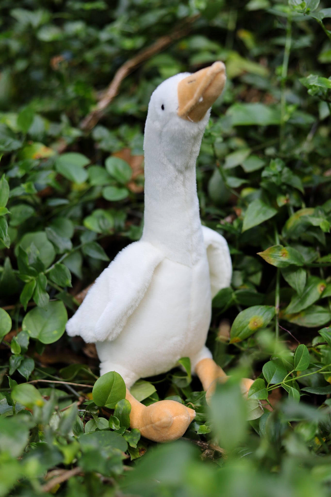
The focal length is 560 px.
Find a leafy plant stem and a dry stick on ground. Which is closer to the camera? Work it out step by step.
Leafy plant stem: at (284, 78), depth: about 45.1 cm
Dry stick on ground: at (132, 66), depth: about 57.6 cm
Depths: 45.1 < 57.6
Closer: leafy plant stem
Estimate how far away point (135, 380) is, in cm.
36.6
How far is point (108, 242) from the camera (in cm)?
46.7
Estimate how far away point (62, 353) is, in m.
0.414
